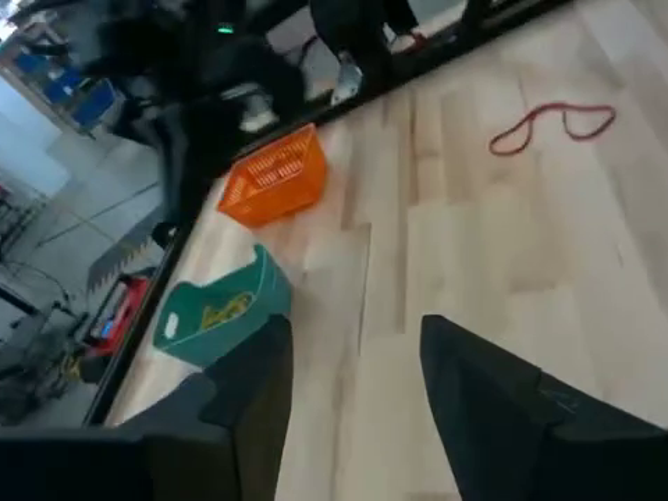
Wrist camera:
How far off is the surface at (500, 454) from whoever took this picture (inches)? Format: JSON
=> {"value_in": 2.8}
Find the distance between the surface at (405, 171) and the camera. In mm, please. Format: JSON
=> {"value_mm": 536}
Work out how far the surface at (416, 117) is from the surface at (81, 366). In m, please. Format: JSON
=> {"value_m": 1.655}
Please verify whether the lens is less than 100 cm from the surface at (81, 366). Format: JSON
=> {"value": false}
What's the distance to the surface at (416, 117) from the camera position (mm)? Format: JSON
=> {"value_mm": 601}
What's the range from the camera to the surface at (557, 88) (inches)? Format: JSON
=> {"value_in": 18.9}
